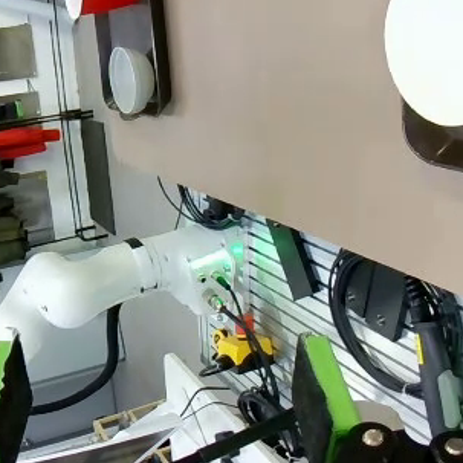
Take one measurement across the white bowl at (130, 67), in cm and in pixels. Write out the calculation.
Actual size: about 10.7 cm
Opposite edges: (132, 49), (132, 113)
Size in pixels = 113 - 49 = 64 px
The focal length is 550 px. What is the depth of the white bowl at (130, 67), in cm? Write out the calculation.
Depth = focal length * actual size / size in pixels = 550 * 10.7 / 64 = 92.0 cm
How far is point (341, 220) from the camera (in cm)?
54.9
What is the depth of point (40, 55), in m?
4.159
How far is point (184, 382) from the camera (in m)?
1.295
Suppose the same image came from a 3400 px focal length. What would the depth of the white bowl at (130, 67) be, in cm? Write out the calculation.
Depth = focal length * actual size / size in pixels = 3400 * 10.7 / 64 = 568.4 cm
